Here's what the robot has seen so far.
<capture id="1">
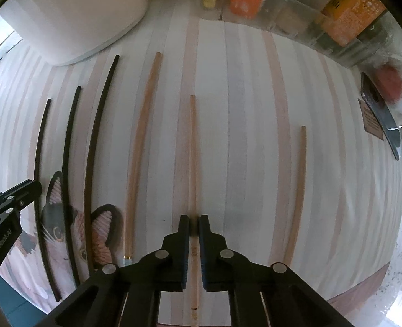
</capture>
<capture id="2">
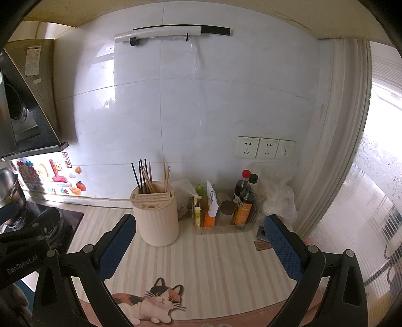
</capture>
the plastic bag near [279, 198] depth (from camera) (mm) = 504
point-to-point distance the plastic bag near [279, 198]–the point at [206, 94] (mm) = 428
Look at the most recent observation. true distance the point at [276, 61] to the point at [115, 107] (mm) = 527
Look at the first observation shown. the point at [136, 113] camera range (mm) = 117
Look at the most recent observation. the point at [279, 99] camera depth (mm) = 431
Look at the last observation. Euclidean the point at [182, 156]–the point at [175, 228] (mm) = 243
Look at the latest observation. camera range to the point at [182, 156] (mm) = 521
